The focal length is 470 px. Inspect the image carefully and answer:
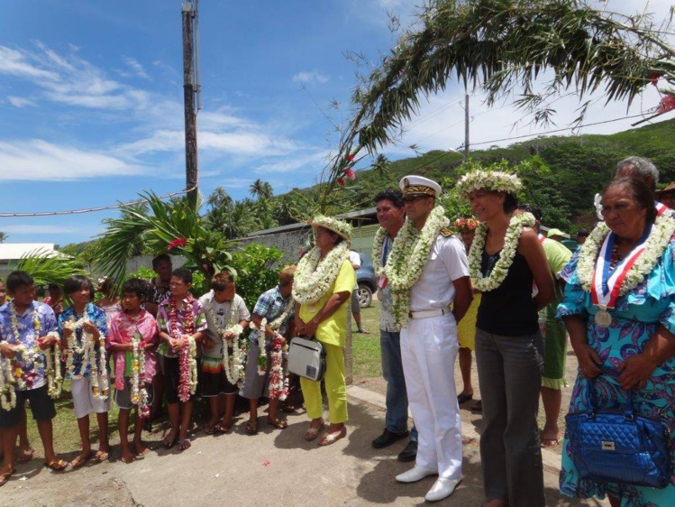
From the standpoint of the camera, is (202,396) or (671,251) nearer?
(671,251)

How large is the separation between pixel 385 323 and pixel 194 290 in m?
2.58

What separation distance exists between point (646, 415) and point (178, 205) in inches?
192

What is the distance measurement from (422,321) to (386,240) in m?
0.93

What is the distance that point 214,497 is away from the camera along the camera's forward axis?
11.7 ft

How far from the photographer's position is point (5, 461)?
4.18m

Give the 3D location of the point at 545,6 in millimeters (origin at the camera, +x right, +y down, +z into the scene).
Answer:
(1566, -1854, 3555)

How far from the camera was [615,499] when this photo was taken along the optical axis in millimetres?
2484

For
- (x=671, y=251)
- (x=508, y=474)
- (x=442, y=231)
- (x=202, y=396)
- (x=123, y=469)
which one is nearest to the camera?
(x=671, y=251)

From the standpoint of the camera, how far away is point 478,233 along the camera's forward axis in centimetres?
309

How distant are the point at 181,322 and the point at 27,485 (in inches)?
71.2

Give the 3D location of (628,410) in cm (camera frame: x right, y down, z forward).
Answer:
(143, 77, 231)

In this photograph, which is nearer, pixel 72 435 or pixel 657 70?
pixel 657 70

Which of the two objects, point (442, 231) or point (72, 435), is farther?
point (72, 435)

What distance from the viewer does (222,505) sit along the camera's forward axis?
3.44 meters

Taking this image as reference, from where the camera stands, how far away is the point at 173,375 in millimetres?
4598

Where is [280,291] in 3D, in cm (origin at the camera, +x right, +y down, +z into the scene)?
(-59, 40, 492)

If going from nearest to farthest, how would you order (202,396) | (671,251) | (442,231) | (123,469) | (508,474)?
(671,251), (508,474), (442,231), (123,469), (202,396)

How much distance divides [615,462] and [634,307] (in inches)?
29.0

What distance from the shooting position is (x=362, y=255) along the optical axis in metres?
13.6

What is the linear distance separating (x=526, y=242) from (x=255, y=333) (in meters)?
3.08

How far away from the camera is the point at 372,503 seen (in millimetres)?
3227

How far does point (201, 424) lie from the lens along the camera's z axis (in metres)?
5.08
